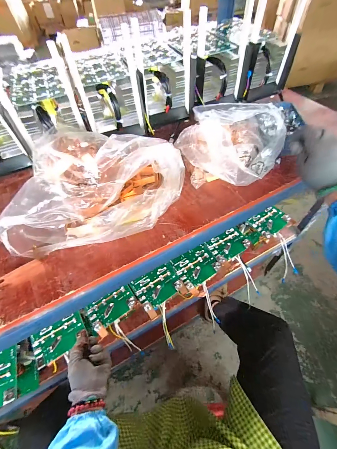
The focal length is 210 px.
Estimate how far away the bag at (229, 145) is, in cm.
43.1
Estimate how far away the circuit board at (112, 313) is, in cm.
56.3
